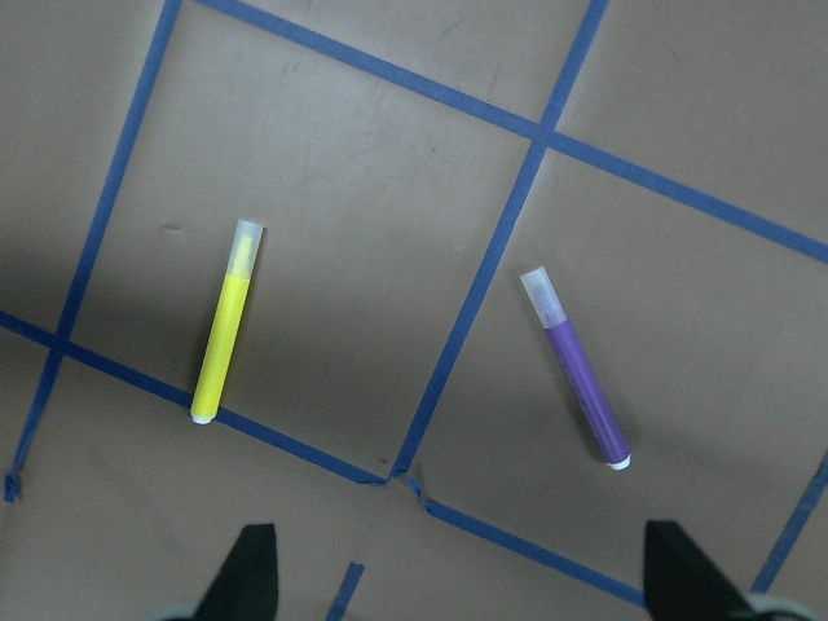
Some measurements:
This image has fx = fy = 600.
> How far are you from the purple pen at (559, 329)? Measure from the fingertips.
approximately 21.8cm
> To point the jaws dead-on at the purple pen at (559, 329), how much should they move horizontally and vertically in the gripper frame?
right: 7.3cm, then up: 2.6cm
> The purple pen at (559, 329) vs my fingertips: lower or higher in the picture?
higher
